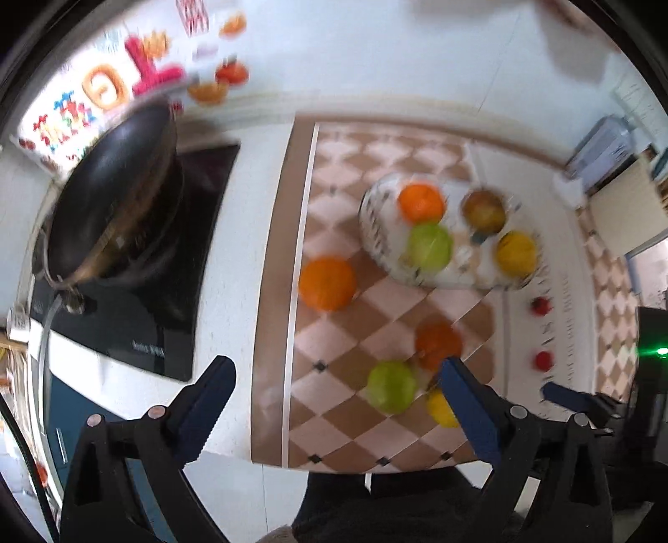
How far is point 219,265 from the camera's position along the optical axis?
1.074 feet

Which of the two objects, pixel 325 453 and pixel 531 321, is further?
pixel 531 321

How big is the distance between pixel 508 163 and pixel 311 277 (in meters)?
0.429

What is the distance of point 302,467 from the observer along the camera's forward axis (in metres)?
0.256

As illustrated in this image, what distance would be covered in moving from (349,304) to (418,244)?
10.9cm

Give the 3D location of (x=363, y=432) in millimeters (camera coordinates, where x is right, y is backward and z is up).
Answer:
(32, -268, -176)

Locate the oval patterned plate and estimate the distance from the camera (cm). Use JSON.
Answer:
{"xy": [377, 217], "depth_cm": 32.4}

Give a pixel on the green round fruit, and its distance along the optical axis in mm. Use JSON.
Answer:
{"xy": [391, 386], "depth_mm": 238}

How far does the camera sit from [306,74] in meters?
0.317

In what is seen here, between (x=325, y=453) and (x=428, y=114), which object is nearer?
(x=325, y=453)

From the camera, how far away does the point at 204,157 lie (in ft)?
1.248

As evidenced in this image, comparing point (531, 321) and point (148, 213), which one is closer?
point (148, 213)

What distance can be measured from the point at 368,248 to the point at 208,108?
16.44 inches

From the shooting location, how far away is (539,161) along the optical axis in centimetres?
37.3

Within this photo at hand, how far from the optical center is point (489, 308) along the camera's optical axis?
0.987 ft

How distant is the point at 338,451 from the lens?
0.261m

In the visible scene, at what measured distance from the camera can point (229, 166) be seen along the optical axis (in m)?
0.371

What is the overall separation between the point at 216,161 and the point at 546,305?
57.6 cm

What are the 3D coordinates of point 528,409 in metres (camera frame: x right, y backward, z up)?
(0.279, -0.259, -0.182)

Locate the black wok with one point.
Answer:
(112, 196)
